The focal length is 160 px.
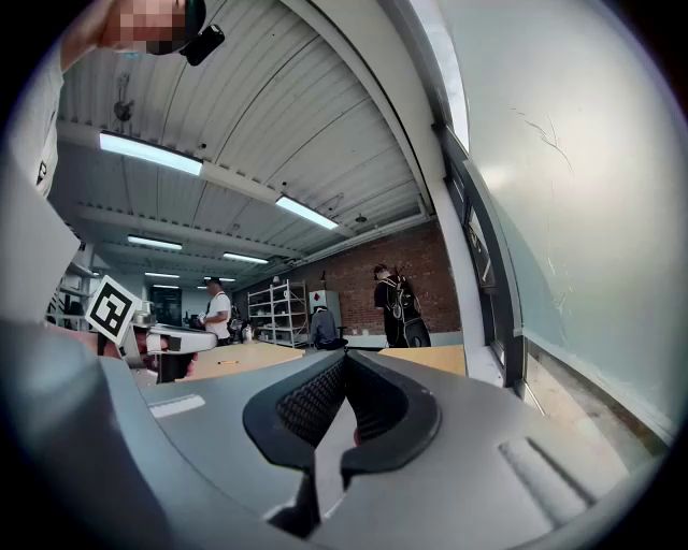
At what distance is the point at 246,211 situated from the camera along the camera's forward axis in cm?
259.9

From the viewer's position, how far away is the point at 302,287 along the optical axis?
4.957 meters

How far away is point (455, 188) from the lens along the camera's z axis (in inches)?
70.63

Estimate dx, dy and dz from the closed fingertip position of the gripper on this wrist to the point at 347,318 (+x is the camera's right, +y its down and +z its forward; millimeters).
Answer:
(55, 1147, 3872)

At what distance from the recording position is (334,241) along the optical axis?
4528 millimetres

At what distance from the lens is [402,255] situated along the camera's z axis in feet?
10.947

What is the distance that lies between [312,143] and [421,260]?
2768 millimetres

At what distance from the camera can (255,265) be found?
5.309m

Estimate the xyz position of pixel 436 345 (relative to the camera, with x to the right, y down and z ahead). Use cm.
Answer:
(177.1, 144.9, 274.3)

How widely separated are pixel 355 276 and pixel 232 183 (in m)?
3.122

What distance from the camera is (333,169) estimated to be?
79.09 inches

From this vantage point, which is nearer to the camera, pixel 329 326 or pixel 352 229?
pixel 329 326

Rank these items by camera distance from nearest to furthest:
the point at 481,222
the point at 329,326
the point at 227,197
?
the point at 481,222, the point at 227,197, the point at 329,326

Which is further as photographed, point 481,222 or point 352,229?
point 352,229

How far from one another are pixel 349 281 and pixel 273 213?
2361mm

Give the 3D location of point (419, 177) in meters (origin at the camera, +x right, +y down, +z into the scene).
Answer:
(1.073, -1.357, 2.042)

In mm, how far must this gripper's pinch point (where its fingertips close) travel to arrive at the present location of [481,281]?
2107

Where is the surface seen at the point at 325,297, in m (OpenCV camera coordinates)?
(-0.475, 0.599, 3.665)

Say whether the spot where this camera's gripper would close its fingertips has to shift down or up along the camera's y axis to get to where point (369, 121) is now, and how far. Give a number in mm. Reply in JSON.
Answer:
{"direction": "up", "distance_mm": 1645}

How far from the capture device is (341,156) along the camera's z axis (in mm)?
1800

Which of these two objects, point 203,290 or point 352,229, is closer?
point 352,229

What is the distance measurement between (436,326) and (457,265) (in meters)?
1.583

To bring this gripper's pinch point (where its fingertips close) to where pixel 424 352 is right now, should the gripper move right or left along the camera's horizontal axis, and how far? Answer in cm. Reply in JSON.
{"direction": "right", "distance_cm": 53.5}

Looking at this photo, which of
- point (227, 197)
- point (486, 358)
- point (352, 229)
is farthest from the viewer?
point (352, 229)

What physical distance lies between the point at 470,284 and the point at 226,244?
5109mm

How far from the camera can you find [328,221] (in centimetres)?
273.1

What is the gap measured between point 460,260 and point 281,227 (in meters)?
3.390
